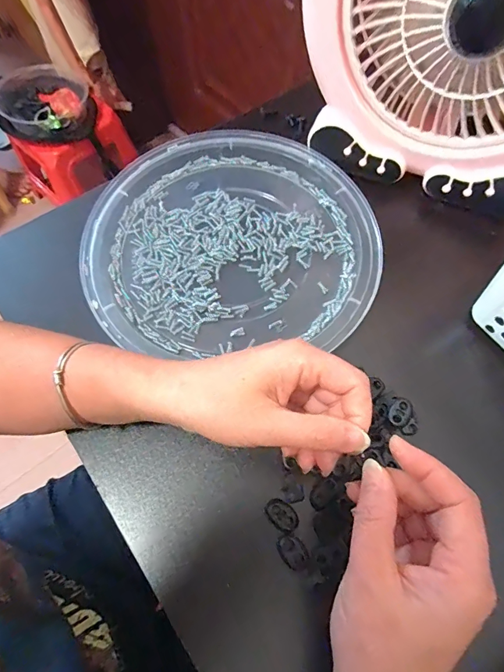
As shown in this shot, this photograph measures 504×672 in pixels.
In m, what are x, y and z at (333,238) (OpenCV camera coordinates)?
(0.070, -0.084, 0.342)

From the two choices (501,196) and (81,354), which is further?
(501,196)

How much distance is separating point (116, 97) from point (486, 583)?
150.9cm

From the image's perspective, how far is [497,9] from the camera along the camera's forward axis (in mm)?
256

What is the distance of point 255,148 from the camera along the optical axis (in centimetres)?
37.4

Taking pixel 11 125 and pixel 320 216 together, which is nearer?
pixel 320 216

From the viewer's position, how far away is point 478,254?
36.2cm

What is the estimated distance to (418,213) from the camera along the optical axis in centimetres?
37.4

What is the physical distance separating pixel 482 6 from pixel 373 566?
0.341 metres

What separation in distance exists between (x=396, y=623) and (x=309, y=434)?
8.7 centimetres

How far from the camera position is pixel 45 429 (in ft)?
0.891

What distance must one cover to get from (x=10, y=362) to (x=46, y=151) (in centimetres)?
109.0

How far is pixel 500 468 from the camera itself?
33.9 cm

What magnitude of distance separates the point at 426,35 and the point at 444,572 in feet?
1.100

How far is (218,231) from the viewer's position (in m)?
0.342

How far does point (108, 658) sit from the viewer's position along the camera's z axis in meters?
0.267

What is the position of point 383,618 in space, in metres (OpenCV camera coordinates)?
(0.057, 0.123, 0.169)

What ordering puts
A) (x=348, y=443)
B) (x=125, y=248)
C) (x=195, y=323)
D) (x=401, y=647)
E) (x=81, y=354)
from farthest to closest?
(x=125, y=248) → (x=195, y=323) → (x=81, y=354) → (x=348, y=443) → (x=401, y=647)

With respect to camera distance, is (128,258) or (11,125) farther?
(11,125)

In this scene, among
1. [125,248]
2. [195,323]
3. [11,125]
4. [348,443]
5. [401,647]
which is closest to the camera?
[401,647]

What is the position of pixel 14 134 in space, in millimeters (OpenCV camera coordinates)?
(-641, -543, 1096)

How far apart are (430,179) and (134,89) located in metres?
1.333

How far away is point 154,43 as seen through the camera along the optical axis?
127.5 centimetres
